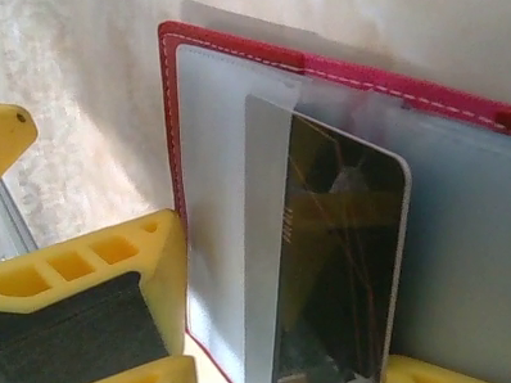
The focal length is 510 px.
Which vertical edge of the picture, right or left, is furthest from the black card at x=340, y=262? left
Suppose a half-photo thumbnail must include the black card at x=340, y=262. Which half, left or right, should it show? right
